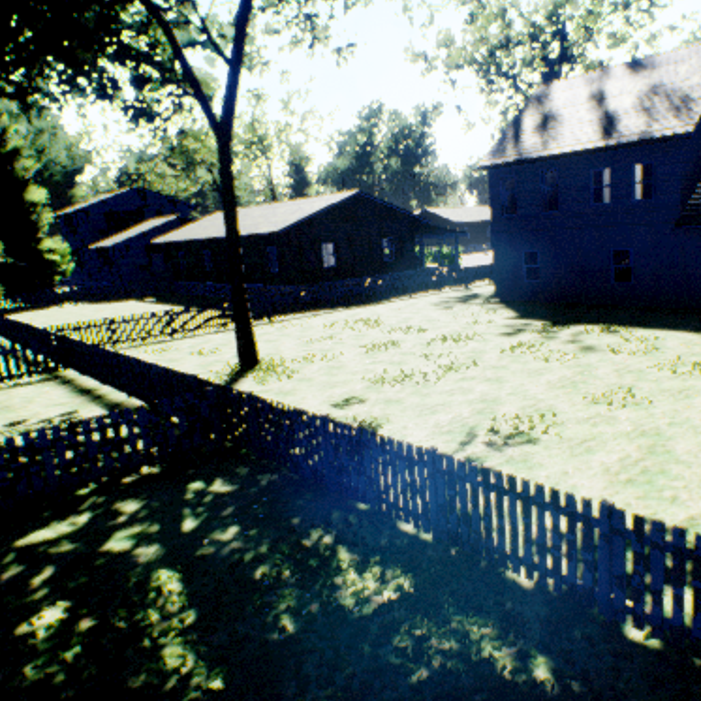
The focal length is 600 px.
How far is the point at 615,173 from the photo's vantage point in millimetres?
25045

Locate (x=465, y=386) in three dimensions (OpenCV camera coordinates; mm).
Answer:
(3012, 937, 15302)

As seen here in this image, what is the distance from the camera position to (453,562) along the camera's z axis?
7.23 metres

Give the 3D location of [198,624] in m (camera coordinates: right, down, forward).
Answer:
(-1.60, 2.97, 6.72)

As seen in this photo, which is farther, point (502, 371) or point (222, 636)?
point (502, 371)

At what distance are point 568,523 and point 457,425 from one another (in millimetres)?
6348

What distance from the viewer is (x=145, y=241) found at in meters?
56.5

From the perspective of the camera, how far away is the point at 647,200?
2403 cm

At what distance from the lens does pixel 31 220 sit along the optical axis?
172 ft

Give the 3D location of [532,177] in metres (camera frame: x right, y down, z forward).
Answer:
(8.96, -8.42, 28.58)

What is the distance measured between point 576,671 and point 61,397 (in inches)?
678

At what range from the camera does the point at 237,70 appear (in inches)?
719

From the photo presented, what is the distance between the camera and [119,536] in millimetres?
9270

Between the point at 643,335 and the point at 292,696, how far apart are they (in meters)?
17.5

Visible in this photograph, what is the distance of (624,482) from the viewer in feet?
28.9

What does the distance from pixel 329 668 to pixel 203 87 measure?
57.4ft

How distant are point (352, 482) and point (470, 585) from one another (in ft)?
9.49

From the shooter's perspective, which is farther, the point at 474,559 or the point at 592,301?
the point at 592,301

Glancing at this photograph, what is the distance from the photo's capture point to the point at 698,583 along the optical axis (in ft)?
16.2

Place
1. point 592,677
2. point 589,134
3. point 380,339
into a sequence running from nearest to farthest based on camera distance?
point 592,677 → point 380,339 → point 589,134

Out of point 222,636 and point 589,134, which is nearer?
point 222,636

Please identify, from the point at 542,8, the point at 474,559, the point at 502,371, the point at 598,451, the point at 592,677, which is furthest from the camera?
the point at 542,8

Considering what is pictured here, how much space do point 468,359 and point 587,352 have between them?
3.62 meters
